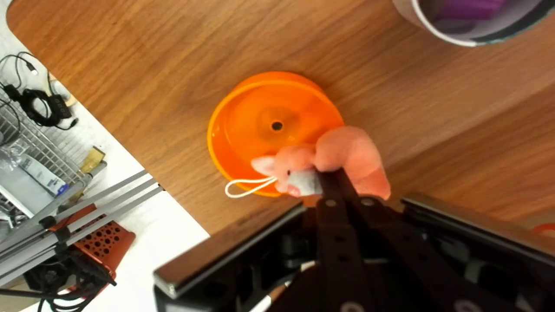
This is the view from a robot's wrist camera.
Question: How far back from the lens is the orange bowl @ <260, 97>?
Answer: 212 mm.

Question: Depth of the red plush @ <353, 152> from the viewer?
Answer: 166 mm.

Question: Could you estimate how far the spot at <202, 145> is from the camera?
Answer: 249 mm.

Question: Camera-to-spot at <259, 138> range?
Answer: 230 mm.

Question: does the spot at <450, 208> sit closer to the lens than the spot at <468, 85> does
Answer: Yes.

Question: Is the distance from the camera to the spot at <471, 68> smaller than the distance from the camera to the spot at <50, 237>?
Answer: Yes.

